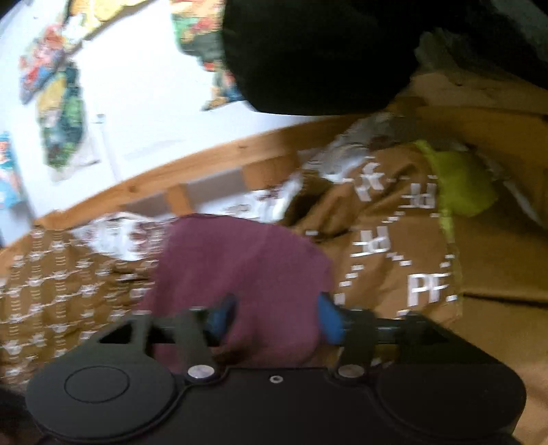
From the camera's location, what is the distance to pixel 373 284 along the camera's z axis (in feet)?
0.646

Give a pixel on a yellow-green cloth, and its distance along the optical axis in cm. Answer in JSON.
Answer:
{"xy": [459, 181], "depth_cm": 20.7}

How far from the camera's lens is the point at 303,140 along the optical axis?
1.577 feet

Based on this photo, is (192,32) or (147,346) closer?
(147,346)

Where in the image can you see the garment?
(239,263)

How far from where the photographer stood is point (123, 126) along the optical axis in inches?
21.20

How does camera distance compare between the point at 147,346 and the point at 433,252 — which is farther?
the point at 433,252

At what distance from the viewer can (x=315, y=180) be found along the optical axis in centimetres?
26.5

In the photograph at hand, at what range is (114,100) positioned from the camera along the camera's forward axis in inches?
19.92

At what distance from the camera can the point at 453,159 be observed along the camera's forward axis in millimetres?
214

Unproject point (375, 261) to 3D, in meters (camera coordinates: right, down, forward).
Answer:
(0.085, 0.023, 0.211)

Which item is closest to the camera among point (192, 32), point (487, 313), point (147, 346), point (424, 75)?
point (147, 346)

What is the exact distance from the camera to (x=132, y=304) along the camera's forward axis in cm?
35.9

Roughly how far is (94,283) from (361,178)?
1.709 ft

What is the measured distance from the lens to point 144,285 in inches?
14.03

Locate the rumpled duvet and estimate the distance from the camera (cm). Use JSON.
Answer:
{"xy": [393, 239], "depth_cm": 21.3}

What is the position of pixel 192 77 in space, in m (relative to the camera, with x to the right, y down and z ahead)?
(-0.201, -0.369, 0.490)

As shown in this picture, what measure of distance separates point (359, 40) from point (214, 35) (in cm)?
44.6

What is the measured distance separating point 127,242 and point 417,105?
0.692m

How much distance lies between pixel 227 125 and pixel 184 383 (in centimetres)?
57.3
